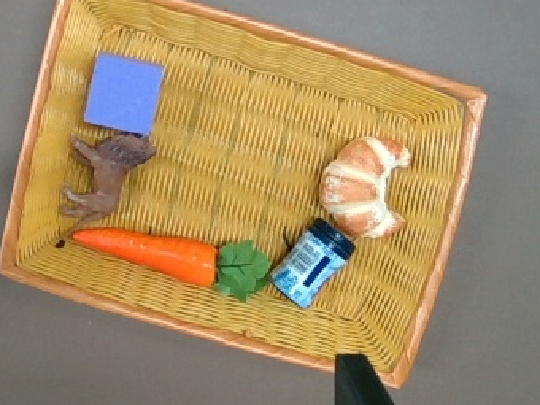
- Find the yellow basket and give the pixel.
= <431, 218>
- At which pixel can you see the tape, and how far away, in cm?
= no tape in view
